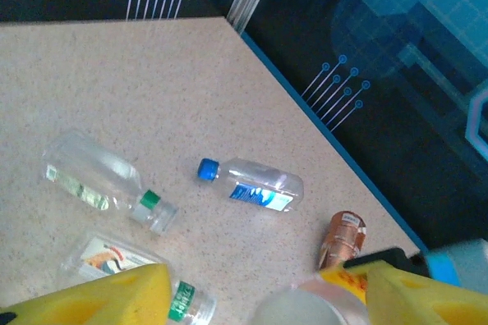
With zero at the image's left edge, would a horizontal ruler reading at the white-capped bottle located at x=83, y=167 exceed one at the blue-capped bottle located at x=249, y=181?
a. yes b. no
b.
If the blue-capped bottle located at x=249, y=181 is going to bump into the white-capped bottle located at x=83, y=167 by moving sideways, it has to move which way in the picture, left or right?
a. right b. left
b.
